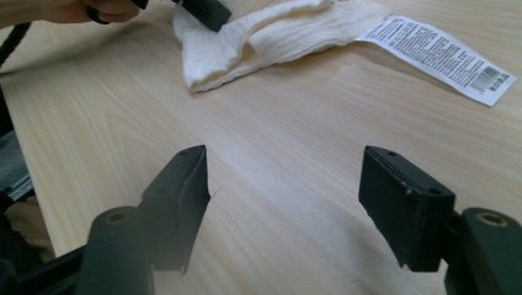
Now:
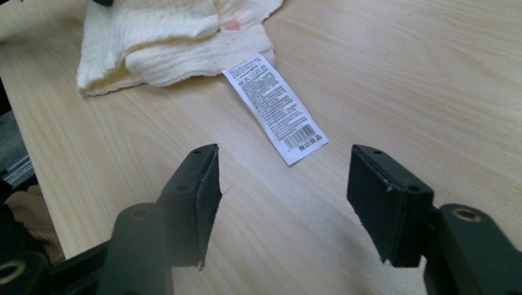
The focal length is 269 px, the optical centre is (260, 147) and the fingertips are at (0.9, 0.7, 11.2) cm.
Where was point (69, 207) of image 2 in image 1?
[62, 210]
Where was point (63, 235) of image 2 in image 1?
[55, 237]
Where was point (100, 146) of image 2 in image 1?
[93, 151]
